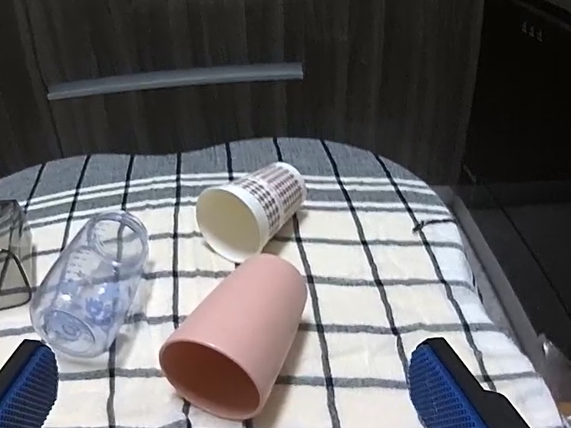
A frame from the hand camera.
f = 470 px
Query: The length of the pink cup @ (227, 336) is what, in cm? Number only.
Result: 12.0
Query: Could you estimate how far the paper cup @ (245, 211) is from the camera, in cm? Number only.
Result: 40.1
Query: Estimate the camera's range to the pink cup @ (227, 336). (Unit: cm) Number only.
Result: 27.3
